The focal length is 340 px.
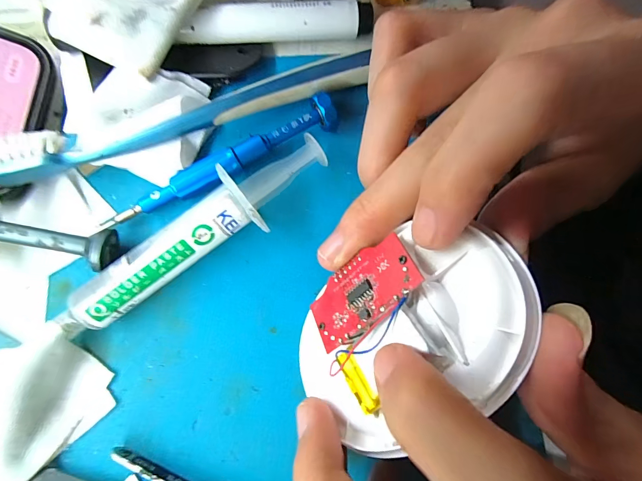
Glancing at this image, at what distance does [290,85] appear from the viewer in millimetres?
147

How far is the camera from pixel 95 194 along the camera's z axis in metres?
0.153

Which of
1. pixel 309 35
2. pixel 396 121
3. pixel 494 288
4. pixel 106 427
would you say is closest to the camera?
pixel 494 288

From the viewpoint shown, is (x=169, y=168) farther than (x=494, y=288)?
Yes

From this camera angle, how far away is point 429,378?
0.260ft

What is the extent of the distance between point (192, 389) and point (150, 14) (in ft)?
0.497

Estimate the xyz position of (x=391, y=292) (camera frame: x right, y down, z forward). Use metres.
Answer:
(0.022, 0.016, 0.105)

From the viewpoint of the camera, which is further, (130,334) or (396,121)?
(130,334)

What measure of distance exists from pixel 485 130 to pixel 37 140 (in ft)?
0.527

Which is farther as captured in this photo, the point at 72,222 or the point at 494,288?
the point at 72,222

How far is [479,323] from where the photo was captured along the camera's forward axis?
0.305ft

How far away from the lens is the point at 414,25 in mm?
122

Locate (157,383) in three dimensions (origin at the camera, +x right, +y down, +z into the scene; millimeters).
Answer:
(-66, 58, 138)

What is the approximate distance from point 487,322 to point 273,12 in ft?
0.501

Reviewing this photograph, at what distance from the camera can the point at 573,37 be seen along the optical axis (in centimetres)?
10.0

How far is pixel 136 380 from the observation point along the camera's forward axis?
0.139 m

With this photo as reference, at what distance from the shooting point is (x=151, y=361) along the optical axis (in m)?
0.140

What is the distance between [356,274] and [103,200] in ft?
0.388

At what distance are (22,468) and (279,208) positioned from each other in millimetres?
135

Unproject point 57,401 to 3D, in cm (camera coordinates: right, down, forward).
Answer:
(-10.0, 6.1, 13.0)

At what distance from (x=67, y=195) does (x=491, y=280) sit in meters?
0.172

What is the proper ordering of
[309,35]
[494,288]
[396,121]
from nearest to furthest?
[494,288] → [396,121] → [309,35]

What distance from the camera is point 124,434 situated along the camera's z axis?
0.134 metres
